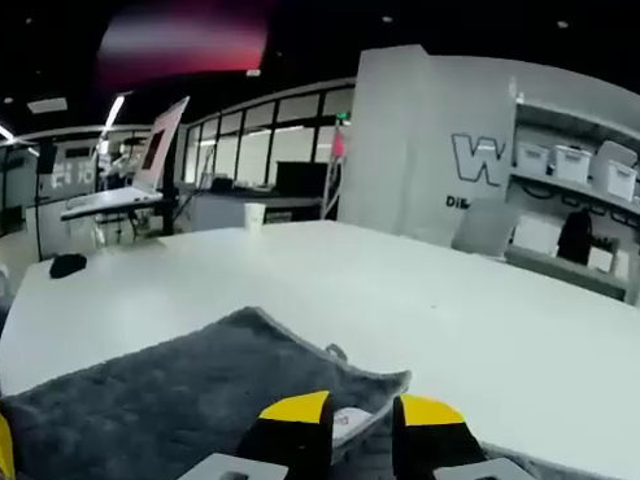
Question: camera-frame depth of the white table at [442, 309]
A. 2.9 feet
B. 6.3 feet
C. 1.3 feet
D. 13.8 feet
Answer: C

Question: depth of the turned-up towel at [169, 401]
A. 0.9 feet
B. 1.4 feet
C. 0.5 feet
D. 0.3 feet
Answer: C

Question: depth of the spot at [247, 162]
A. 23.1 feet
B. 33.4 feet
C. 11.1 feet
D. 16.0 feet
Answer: D

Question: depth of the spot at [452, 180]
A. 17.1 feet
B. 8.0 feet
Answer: B

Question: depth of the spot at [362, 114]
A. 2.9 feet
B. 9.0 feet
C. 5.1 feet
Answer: B

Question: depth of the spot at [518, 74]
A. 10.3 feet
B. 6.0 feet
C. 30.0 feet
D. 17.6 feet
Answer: B

